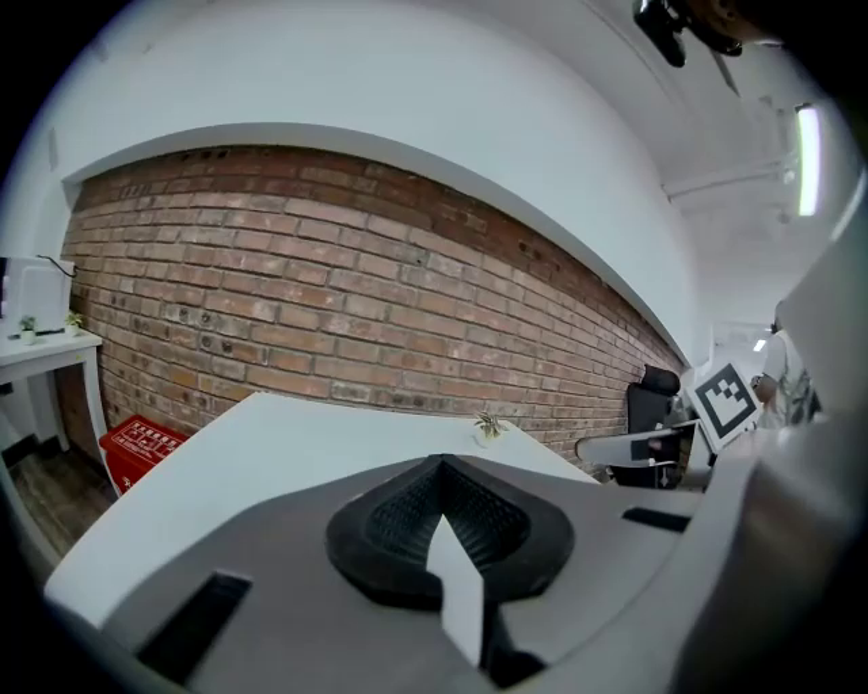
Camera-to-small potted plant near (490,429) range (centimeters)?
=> 44.5
